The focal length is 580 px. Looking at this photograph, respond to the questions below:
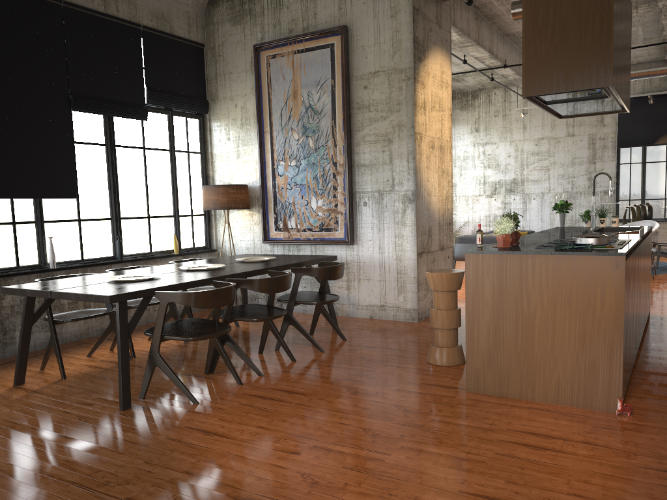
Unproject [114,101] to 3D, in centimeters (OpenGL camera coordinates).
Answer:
(-307, 234, -809)

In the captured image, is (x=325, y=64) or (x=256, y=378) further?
(x=325, y=64)

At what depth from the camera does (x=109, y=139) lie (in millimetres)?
8127

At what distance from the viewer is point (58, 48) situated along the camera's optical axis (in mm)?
7384

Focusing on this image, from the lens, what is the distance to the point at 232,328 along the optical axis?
8.18m

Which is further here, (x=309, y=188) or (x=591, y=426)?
(x=309, y=188)

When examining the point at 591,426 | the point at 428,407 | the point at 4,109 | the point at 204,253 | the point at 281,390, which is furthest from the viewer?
the point at 204,253

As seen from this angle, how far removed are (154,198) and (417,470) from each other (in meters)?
6.62

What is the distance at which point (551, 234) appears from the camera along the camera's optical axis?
22.4 ft

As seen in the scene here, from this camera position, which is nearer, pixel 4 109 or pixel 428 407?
pixel 428 407

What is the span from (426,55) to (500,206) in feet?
36.4

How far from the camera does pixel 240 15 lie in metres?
9.19

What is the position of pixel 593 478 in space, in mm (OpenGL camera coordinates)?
(1565, -1265, -3471)

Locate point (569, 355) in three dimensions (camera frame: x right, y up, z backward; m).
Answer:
(1.90, -0.70, -4.64)

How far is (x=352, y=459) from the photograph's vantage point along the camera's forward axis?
151 inches

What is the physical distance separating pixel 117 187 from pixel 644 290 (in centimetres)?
705

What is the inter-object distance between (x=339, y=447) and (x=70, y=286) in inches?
122

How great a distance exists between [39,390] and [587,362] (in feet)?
16.3

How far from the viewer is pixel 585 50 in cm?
440

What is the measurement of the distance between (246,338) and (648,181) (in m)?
13.8

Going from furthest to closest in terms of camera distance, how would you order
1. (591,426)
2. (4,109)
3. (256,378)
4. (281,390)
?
(4,109) > (256,378) > (281,390) > (591,426)

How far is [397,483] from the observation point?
11.5 ft

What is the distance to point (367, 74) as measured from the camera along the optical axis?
8.15 meters
